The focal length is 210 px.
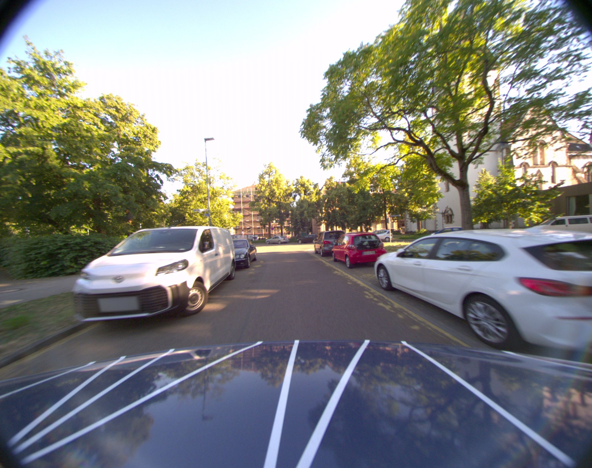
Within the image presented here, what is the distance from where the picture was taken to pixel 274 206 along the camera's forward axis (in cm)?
4079

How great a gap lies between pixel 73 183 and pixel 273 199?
35.2 meters

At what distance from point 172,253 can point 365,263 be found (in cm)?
661

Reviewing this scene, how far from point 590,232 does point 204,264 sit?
100 ft

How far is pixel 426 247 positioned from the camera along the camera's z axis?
3.98 m

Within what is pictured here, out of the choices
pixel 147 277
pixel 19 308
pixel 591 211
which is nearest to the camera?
pixel 147 277

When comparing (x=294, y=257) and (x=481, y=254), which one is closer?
(x=481, y=254)

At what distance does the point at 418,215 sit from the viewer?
1109 inches

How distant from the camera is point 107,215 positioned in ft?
47.2

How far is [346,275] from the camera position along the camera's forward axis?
8043mm

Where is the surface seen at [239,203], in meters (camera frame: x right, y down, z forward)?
(-18.17, -10.41, 65.02)

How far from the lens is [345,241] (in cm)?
927

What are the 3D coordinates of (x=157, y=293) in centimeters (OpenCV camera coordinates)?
(-231, 94, 343)

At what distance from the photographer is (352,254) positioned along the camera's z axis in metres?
8.33

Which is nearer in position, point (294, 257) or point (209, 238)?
point (209, 238)

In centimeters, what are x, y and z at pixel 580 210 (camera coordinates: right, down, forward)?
(3655, -328, 2683)

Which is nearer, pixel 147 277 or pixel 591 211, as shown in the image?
pixel 147 277

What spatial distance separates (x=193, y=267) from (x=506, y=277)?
498 centimetres

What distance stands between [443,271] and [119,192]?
14.4m

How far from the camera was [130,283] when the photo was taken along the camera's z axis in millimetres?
3360

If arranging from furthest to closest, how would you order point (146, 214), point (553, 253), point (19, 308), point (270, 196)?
point (270, 196) > point (146, 214) > point (19, 308) > point (553, 253)

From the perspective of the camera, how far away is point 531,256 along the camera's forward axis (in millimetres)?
2387

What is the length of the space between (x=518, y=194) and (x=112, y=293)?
72.3 ft
